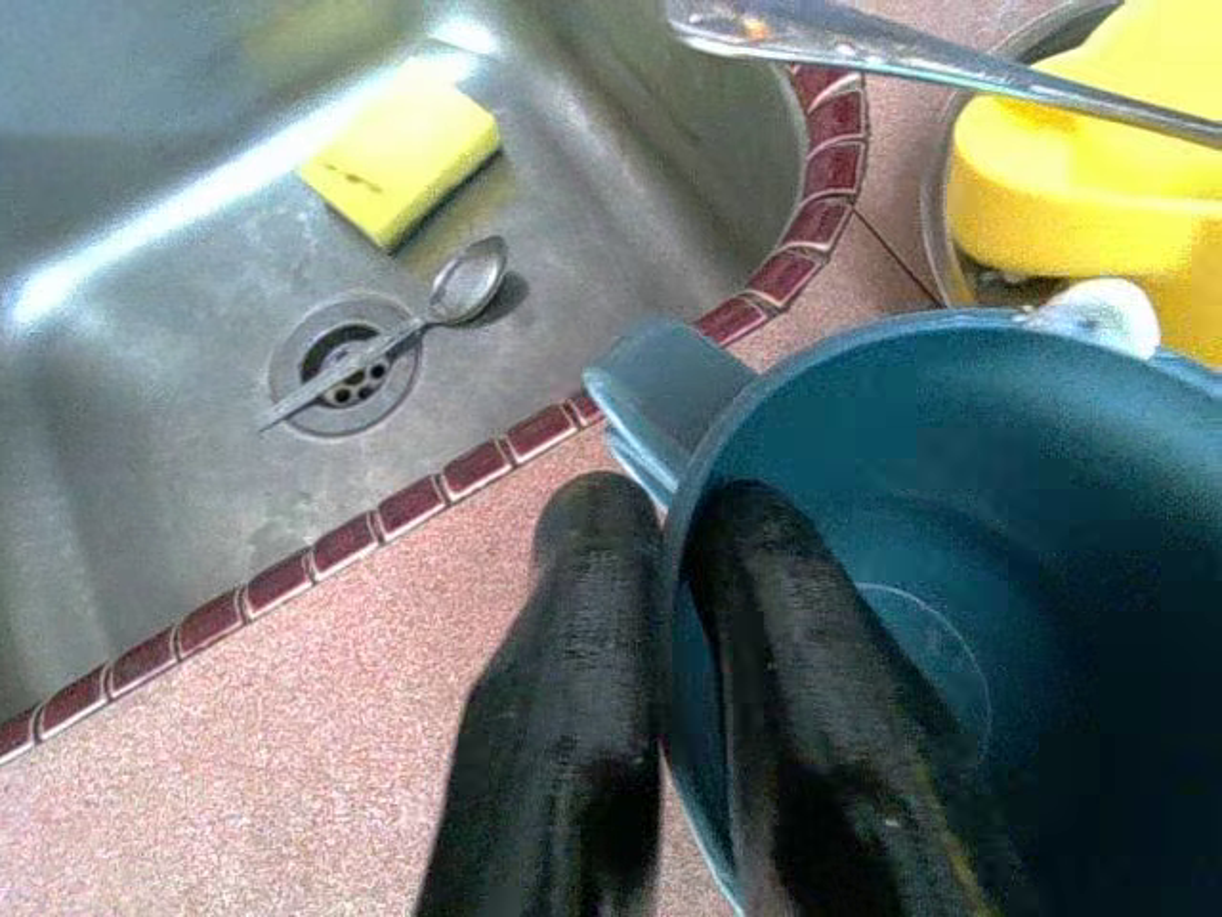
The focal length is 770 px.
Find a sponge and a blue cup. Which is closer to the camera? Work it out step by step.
Sponge: pixel (409, 148), depth: about 42.5 cm
Blue cup: pixel (1012, 482), depth: about 10.1 cm
Comparison: 10.1 < 42.5
Closer to the camera: blue cup
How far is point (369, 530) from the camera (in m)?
0.21
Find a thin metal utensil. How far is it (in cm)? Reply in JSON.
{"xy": [774, 29], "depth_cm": 12.9}
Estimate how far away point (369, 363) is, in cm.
41.8
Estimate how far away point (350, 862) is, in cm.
17.5
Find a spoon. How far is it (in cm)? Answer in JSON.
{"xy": [468, 277], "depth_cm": 41.0}
